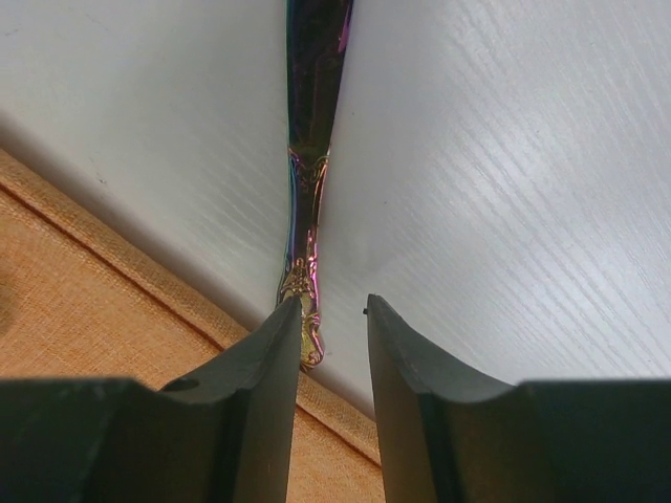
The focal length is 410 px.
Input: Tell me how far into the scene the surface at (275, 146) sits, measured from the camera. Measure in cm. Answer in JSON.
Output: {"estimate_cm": 13.7}
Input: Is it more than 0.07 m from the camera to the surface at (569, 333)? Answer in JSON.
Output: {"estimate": true}
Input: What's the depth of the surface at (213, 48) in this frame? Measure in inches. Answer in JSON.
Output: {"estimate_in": 4.9}
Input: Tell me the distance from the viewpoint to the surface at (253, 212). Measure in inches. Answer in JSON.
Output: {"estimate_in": 6.0}
